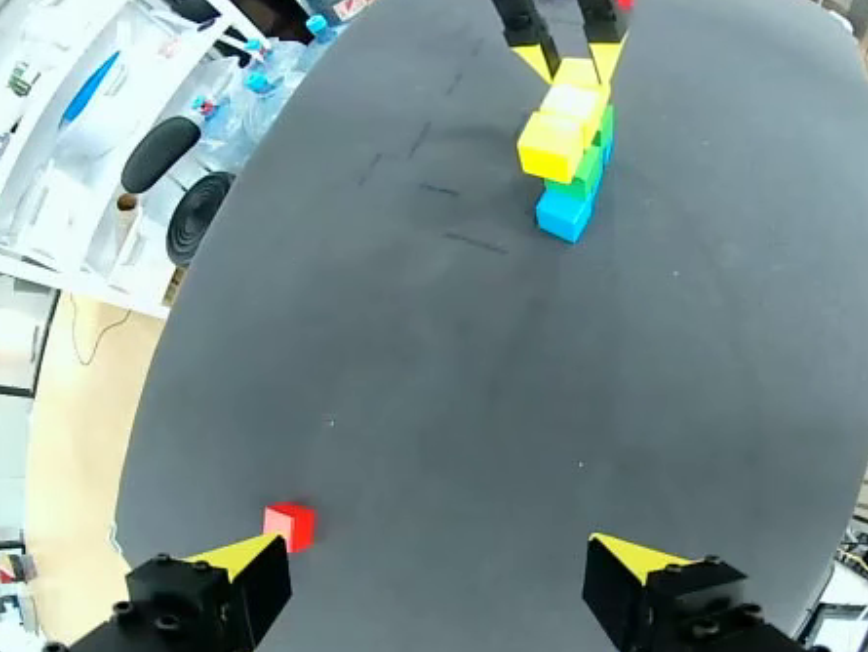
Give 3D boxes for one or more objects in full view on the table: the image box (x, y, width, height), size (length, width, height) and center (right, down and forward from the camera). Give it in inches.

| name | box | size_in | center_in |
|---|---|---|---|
| blue block | [536, 189, 61, 53] | [1.4, 1.3, 1.2] | [3.6, -3.2, 10.9] |

